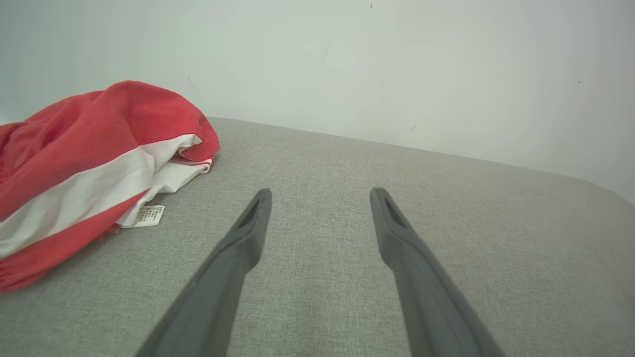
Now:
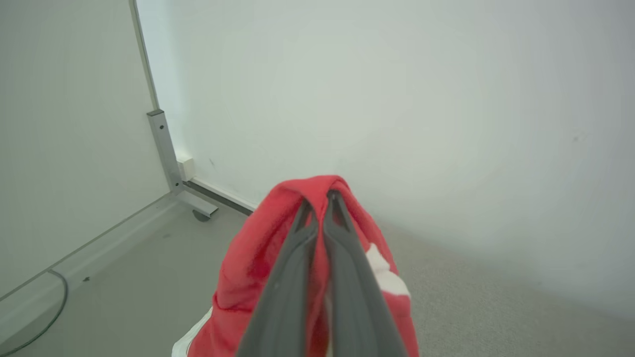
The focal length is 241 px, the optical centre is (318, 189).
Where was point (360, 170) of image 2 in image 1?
[224, 68]
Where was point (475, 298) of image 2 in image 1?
[331, 137]
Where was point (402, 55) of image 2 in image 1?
out of view
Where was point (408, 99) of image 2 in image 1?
out of view
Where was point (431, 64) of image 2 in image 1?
out of view
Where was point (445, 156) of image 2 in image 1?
[295, 34]
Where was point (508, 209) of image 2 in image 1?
[359, 80]
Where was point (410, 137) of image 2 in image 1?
[259, 20]
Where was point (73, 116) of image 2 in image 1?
out of view
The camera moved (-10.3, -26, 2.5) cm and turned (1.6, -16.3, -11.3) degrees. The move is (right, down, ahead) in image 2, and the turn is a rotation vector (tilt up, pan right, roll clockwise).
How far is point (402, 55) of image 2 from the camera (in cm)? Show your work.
Same point in image 1: out of view, so can't triangulate
Estimated depth ~ 45.6 cm
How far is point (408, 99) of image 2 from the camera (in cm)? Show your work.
Same point in image 1: out of view, so can't triangulate
Estimated depth ~ 49.0 cm
